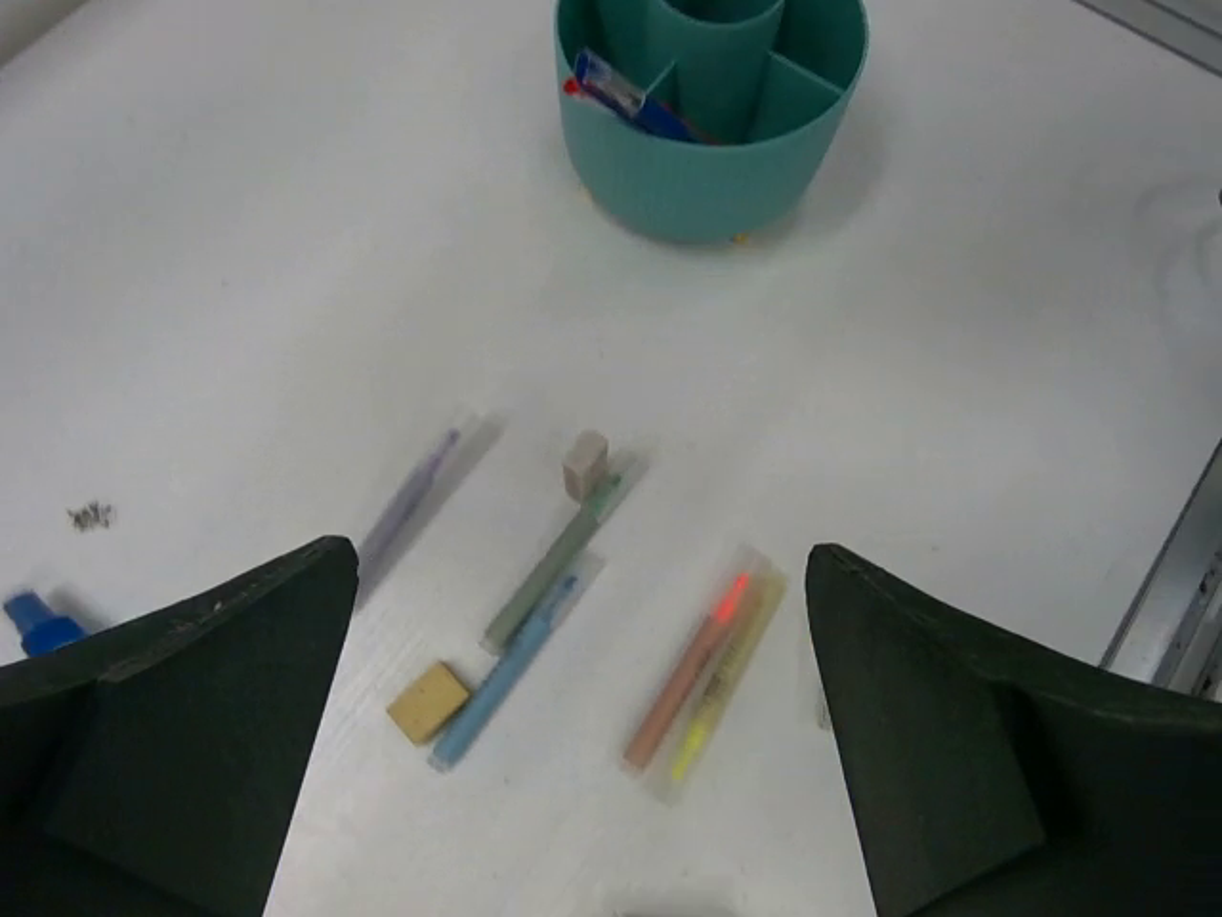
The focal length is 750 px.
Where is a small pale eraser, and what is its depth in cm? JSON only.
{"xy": [426, 705], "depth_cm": 33.4}
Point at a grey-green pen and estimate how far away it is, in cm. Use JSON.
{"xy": [579, 530], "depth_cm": 36.4}
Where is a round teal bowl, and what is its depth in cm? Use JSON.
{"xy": [760, 75], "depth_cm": 34.9}
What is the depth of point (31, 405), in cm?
38.6
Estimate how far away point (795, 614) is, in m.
0.360
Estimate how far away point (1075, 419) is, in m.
0.391
